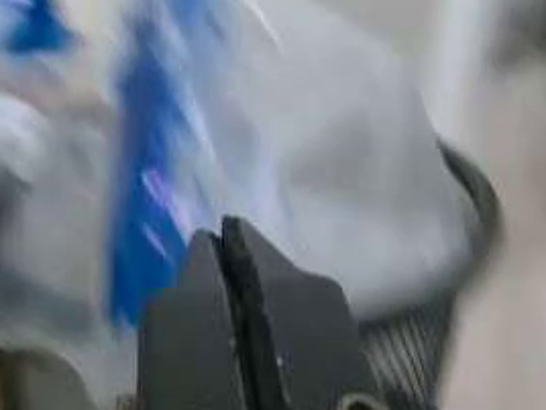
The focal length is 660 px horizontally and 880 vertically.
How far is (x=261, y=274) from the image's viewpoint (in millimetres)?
119

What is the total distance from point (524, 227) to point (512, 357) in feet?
0.267

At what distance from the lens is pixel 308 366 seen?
10.0cm

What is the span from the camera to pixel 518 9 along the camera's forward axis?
1.467ft

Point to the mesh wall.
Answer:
(422,343)

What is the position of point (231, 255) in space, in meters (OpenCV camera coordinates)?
(-0.009, 0.008, 0.131)

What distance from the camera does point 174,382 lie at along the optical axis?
95 mm

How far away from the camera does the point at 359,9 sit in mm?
589

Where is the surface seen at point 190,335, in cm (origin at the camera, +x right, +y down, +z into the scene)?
(-1.3, 1.6, 10.5)

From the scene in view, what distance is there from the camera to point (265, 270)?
12.0 centimetres

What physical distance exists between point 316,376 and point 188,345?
2.0cm

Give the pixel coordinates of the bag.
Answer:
(145, 174)

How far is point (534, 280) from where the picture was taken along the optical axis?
1.635ft

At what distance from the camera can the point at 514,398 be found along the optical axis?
1.727 ft
